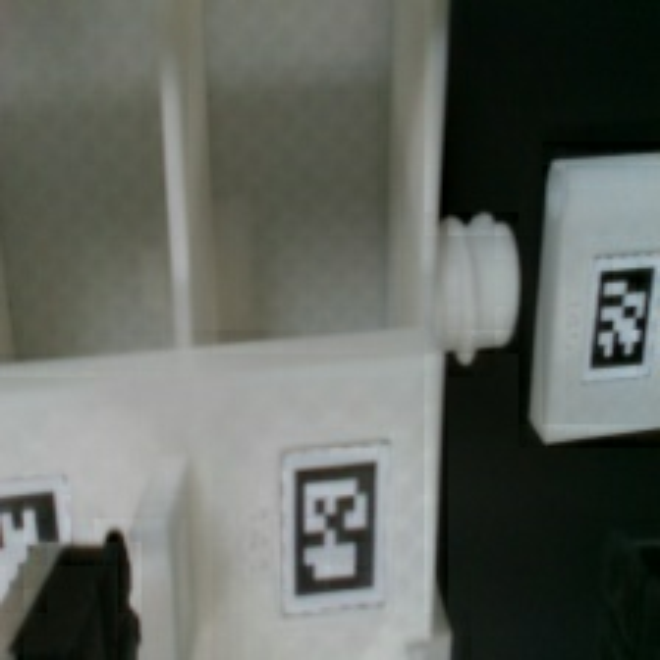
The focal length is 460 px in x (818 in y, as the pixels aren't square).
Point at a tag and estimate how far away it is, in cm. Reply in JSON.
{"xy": [334, 531], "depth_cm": 12.7}
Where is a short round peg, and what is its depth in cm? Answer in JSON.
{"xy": [472, 287], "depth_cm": 13.1}
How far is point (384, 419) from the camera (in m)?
0.123
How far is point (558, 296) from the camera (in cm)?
15.9
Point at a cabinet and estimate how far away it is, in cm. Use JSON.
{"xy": [266, 384], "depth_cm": 11.9}
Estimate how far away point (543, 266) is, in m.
0.161
